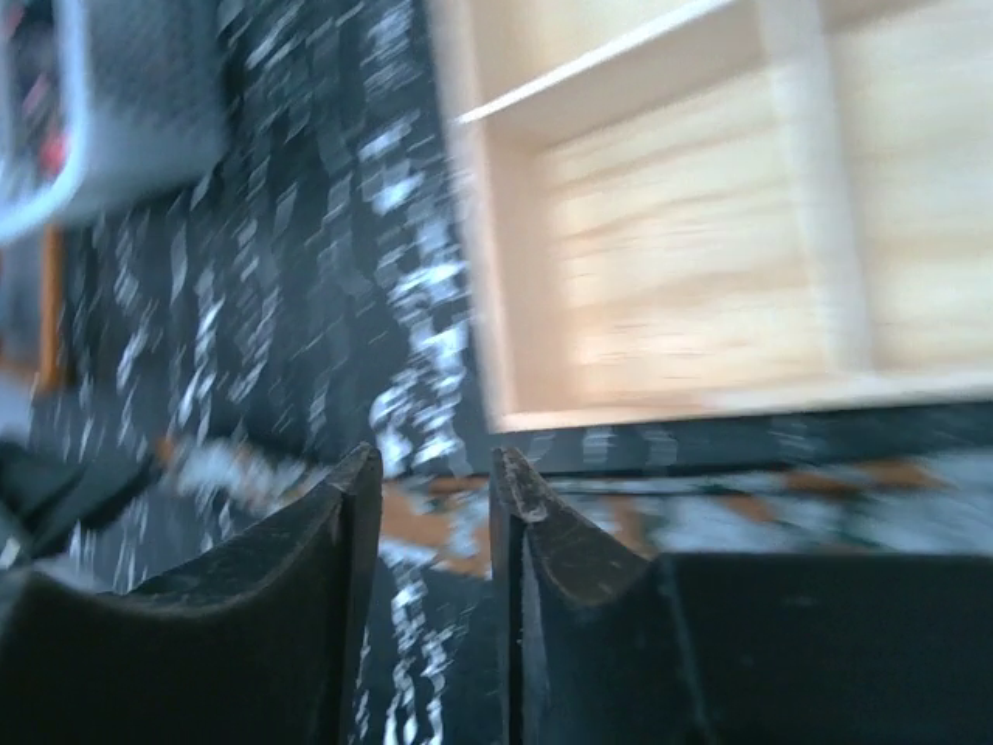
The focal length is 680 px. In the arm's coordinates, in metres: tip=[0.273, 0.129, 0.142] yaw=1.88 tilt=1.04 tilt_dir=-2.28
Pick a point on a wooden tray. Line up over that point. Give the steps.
Wooden tray: at (792, 187)
Spot straight below the gripper: (634, 421)
Offset right in the picture ≈ 0.040 m
Offset up in the picture ≈ 0.074 m
Picture right, in the arm's axes = (cos(yaw), sin(yaw)) = (cos(1.88), sin(1.88)) = (-0.304, 0.953)
Picture up, in the arm's axes = (-sin(yaw), cos(yaw)) = (-0.953, -0.304)
Move = offset right · picture right + offset up · picture up = 0.040 · (-0.304, 0.953) + 0.074 · (-0.953, -0.304) = (-0.083, 0.016) m
Goal = tip + move = (0.273, 0.129) + (-0.083, 0.016) = (0.190, 0.145) m
Distance to move = √((-0.083)² + 0.016²) = 0.085 m
Lined up to begin with (within 0.02 m)? 0.085 ≥ 0.02, so no
